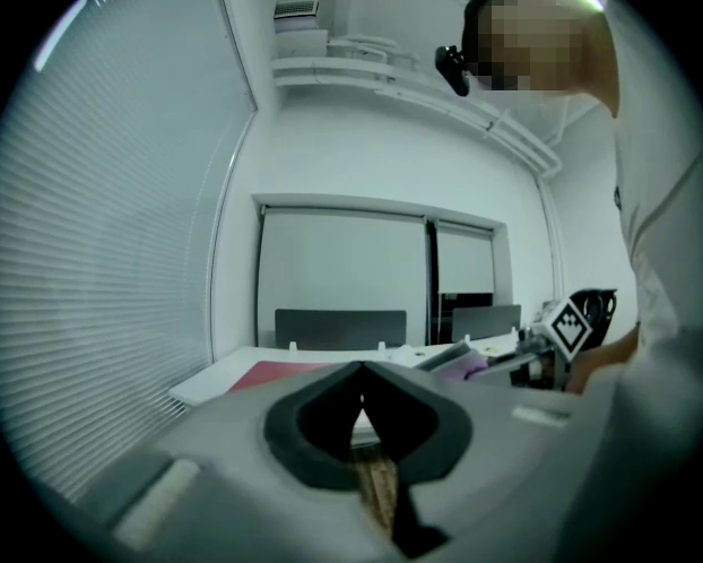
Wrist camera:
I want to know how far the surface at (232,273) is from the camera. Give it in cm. 94.5 cm.
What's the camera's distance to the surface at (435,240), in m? 1.426 m.
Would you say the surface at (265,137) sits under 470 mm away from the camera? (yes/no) No.
